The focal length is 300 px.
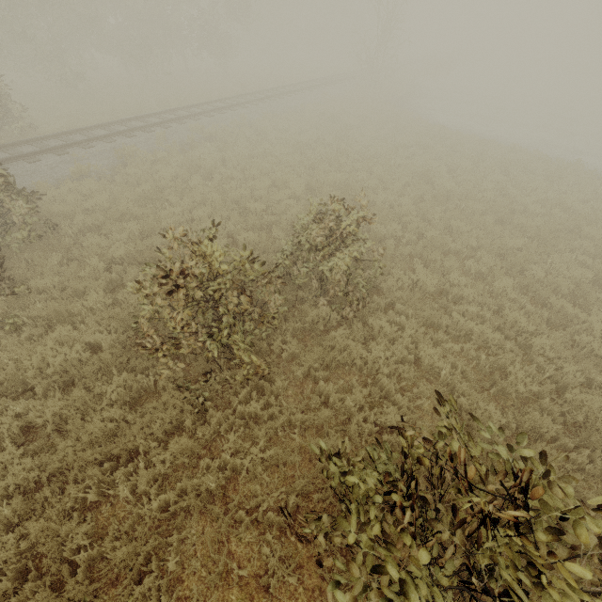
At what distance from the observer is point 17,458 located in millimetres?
4211

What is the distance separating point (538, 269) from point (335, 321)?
19.5 ft

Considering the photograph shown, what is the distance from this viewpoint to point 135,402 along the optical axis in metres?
5.29

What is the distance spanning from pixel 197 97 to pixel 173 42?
6710 millimetres

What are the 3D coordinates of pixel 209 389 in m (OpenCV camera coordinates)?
(-1.63, 1.58, 5.34)

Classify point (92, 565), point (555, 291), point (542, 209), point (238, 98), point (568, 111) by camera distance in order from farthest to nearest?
point (568, 111) → point (238, 98) → point (542, 209) → point (555, 291) → point (92, 565)

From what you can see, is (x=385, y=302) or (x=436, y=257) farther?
(x=436, y=257)

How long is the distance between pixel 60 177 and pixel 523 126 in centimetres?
2839

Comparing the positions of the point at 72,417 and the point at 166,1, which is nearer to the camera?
the point at 72,417

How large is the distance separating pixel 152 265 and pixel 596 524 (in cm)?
473

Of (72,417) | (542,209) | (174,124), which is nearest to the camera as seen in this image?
(72,417)

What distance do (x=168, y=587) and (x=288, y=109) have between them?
22428 mm

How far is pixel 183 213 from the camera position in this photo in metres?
9.74

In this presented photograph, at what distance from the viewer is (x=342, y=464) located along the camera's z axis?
2977mm

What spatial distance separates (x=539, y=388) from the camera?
5324 mm

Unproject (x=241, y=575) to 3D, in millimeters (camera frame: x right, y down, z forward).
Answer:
(-745, 3420, 3754)

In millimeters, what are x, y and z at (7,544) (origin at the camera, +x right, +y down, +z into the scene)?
(-3540, 2938, 3637)

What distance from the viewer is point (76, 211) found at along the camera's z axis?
889 centimetres

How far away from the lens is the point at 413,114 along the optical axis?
2050 centimetres
